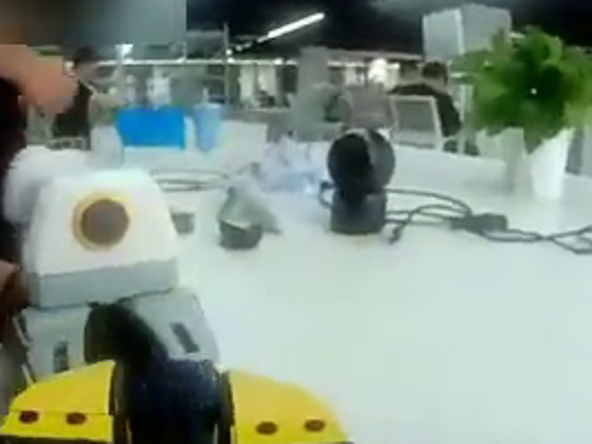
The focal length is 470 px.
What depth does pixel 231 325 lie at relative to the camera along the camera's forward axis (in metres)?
0.371

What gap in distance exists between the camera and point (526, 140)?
2.556ft

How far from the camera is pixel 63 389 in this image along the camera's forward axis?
88 mm

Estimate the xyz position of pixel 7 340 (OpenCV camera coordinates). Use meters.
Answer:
(-0.203, 0.096, 0.290)

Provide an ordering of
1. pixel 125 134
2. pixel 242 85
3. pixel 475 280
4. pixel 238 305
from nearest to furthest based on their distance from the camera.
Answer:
pixel 238 305 < pixel 475 280 < pixel 125 134 < pixel 242 85

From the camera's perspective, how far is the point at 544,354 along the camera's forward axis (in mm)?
315

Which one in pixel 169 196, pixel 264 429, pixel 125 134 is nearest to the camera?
pixel 264 429

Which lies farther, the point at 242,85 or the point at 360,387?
the point at 242,85

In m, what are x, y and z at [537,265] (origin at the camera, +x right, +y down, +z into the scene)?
(0.285, 0.059, 0.499)

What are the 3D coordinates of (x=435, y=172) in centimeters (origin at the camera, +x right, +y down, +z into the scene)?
(34.6, -11.1, 112.1)

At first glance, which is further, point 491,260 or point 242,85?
point 242,85

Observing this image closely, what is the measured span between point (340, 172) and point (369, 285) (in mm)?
211

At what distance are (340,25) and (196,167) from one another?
4.488 metres

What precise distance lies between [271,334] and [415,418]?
0.142 m

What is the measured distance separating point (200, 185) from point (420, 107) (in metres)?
2.631

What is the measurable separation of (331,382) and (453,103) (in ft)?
10.445

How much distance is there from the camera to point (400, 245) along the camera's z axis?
586mm

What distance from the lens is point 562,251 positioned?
53.4 centimetres

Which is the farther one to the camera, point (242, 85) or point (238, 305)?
point (242, 85)

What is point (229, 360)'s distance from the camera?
12.45 inches

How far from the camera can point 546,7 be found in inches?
157.46

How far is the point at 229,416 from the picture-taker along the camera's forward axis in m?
0.091

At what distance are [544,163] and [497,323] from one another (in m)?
0.547
